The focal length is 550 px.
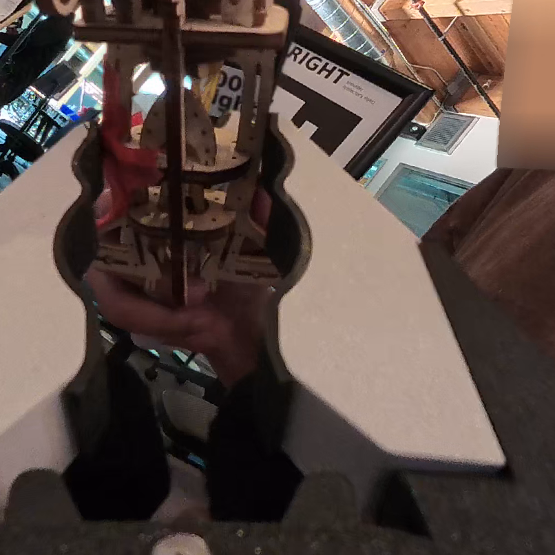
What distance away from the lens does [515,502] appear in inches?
2.70

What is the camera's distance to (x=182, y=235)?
0.452 feet

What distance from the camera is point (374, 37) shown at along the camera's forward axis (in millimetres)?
4215

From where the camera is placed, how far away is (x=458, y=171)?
15.731 feet

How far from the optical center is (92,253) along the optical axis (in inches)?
4.25

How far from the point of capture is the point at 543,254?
32.7cm

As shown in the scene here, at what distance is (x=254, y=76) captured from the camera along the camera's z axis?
0.392ft

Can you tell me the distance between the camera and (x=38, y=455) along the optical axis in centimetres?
6.8

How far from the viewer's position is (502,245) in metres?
0.354
